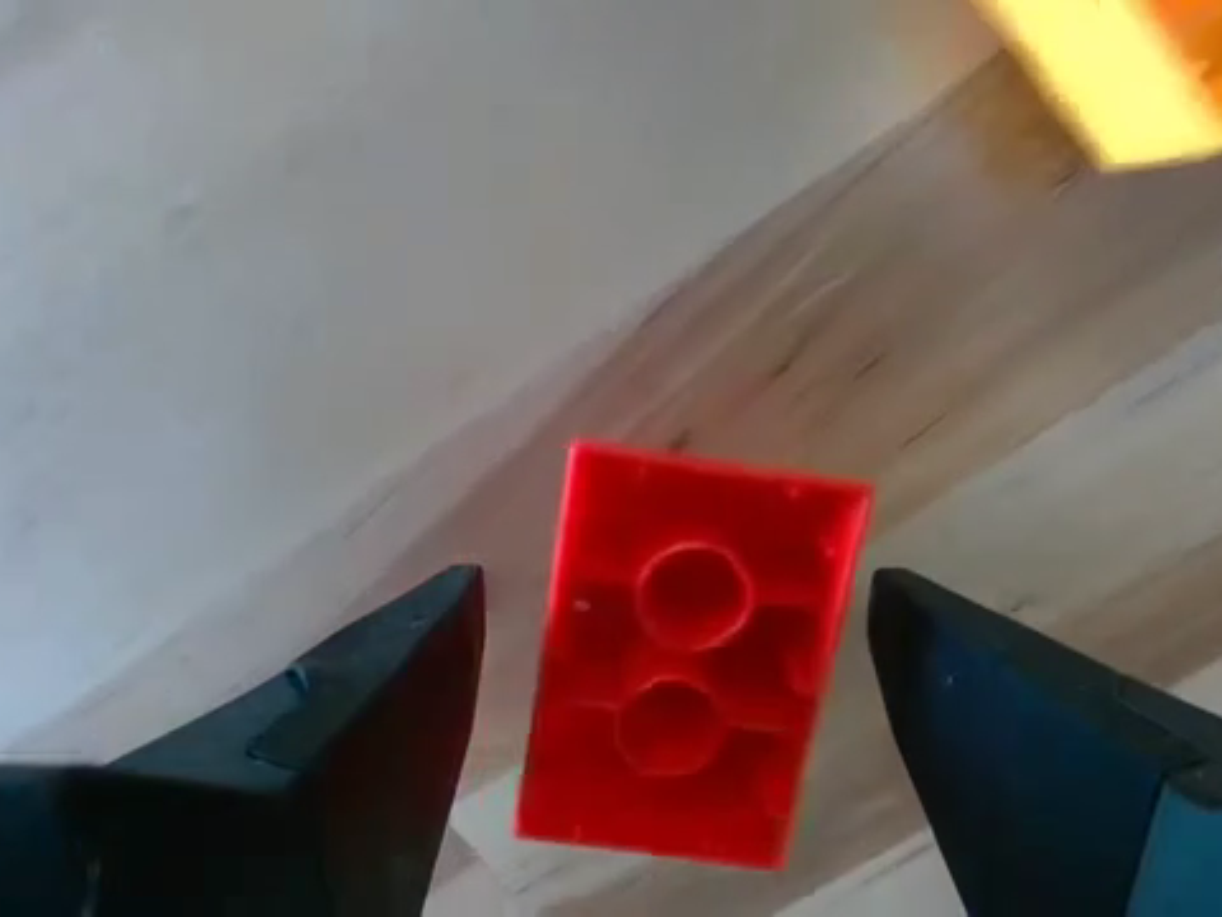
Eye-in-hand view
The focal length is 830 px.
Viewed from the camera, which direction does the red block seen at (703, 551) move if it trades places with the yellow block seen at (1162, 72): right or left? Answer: right
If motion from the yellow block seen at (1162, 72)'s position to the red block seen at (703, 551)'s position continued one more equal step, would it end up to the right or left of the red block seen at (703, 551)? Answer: left
